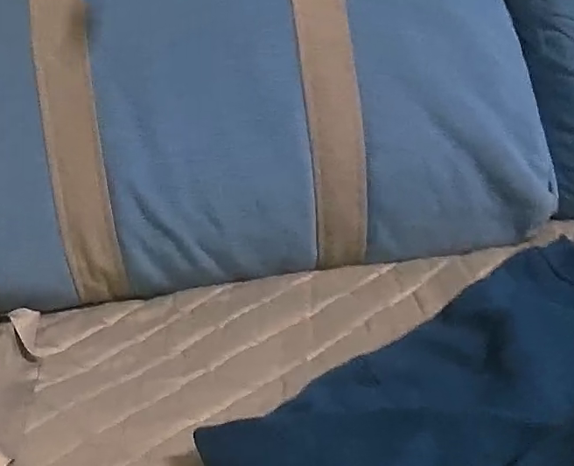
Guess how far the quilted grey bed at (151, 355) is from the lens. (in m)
0.455 meters
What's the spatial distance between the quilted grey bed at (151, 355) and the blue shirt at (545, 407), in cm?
28.2 centimeters
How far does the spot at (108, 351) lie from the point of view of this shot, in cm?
47.0 centimeters
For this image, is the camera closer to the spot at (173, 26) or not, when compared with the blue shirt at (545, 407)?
no
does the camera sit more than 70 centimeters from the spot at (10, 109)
no
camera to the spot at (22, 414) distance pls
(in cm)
39.5 centimeters
